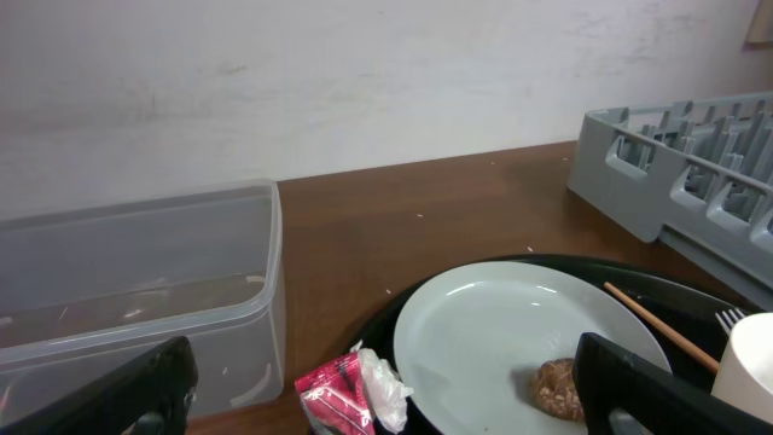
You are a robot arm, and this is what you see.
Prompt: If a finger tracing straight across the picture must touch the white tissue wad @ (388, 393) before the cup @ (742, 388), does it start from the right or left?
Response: Left

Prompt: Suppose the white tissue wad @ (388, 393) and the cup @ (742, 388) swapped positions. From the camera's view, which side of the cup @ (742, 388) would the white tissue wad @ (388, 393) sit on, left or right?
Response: Right

